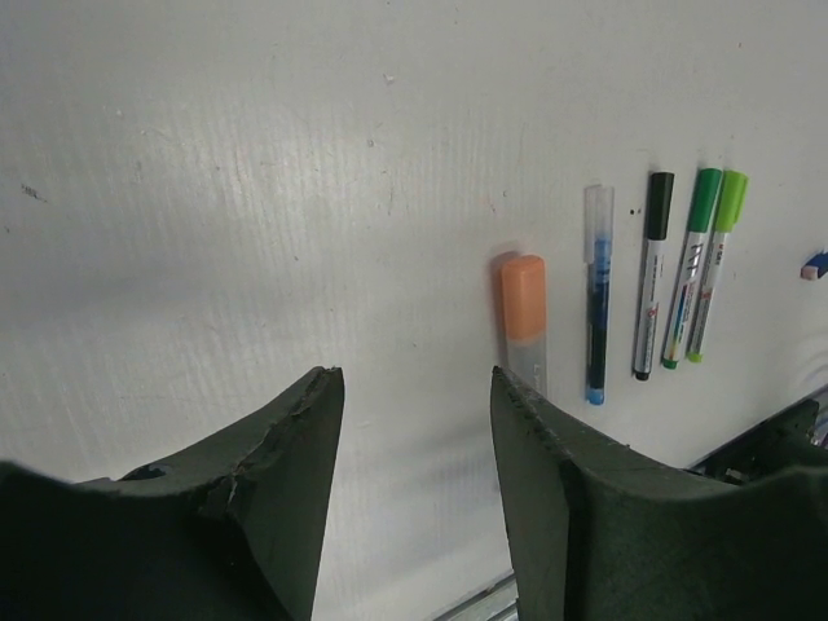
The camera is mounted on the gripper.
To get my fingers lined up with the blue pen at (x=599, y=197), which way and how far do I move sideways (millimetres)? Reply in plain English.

The lateral shift required before the jaws line up with the blue pen at (x=599, y=197) is 101 millimeters right.

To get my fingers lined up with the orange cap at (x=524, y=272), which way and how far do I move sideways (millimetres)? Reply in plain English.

The lateral shift required before the jaws line up with the orange cap at (x=524, y=272) is 53 millimeters right.

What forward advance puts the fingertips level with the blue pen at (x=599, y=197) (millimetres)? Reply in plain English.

Only counting the approach direction, the blue pen at (x=599, y=197) is forward of the fingertip plane by 150 millimeters.

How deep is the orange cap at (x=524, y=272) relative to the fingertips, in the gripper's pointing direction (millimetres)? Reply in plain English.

Ignoring sideways offset, the orange cap at (x=524, y=272) is ahead of the fingertips along the tool axis by 97 millimeters.

